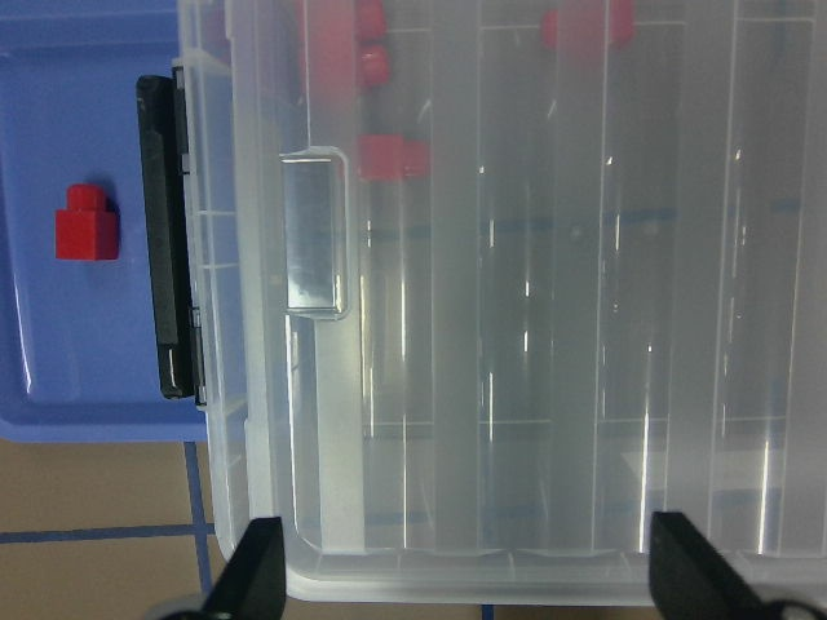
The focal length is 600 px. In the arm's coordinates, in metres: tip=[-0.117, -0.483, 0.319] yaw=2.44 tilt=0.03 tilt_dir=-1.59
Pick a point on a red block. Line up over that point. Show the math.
Red block: at (84, 225)
Spot straight below the gripper: (442, 346)
Error right in the picture ≈ -0.268 m
Error up in the picture ≈ 0.101 m
Picture right, in the arm's axes = (cos(yaw), sin(yaw)) = (cos(2.44), sin(2.44)) = (-0.764, 0.645)
Picture up, in the arm's axes = (-sin(yaw), cos(yaw)) = (-0.645, -0.764)
Move = error right · picture right + error up · picture up = -0.268 · (-0.764, 0.645) + 0.101 · (-0.645, -0.764) = (0.140, -0.250) m
New position = tip + move = (-0.117, -0.483) + (0.140, -0.250) = (0.023, -0.733) m
Distance to move = √(0.140² + (-0.250)²) = 0.287 m
Lined up before moving (within 0.02 m)? 0.287 ≥ 0.02, so no
